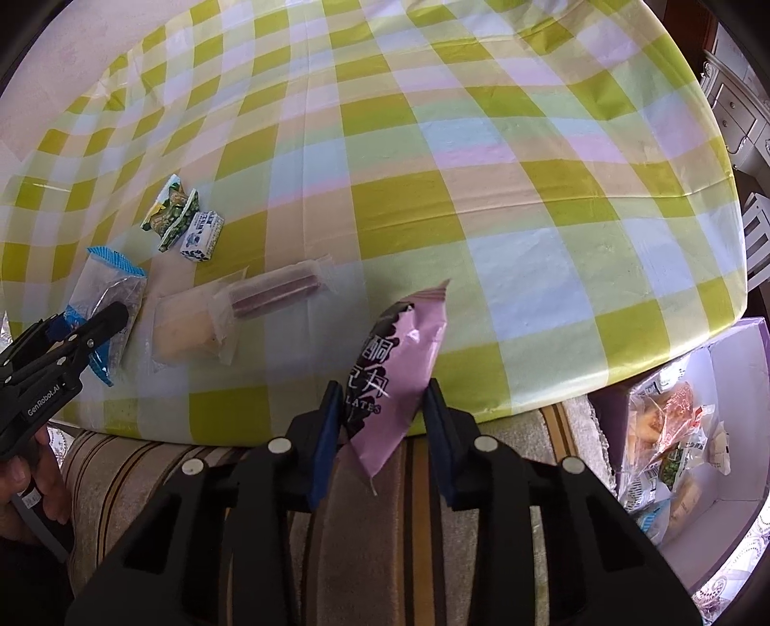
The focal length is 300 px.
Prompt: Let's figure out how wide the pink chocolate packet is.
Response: 0.028 meters

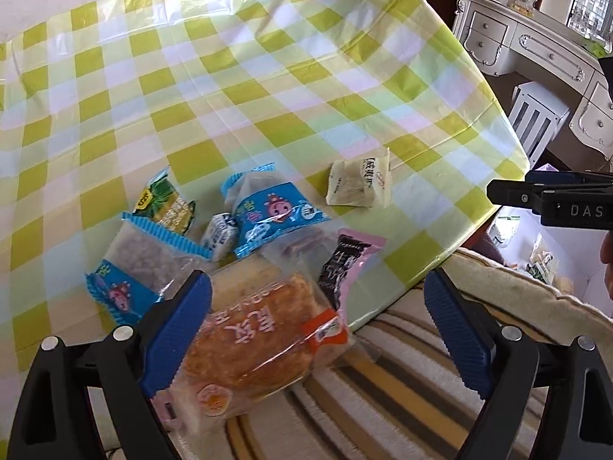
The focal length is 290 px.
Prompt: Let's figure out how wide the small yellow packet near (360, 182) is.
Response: 0.058 meters

